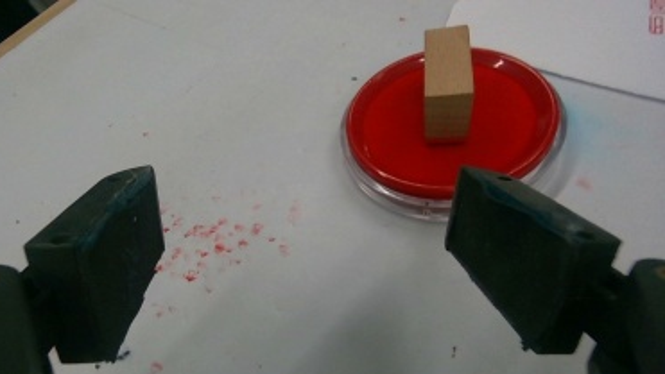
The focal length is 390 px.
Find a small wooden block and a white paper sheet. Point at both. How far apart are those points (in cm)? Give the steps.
Small wooden block: pixel (450, 85), depth: about 12.5 cm
White paper sheet: pixel (592, 42), depth: about 16.3 cm
Gap across the image: about 8.3 cm
Depth gap = 16.3 - 12.5 = 3.8 cm
Total distance = sqrt(gap across the image^2 + depth gap^2) = sqrt(8.3^2 + 3.8^2) = 9.1 cm
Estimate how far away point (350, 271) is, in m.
0.14
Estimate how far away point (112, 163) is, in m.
0.21
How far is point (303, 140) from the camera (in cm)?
18.2
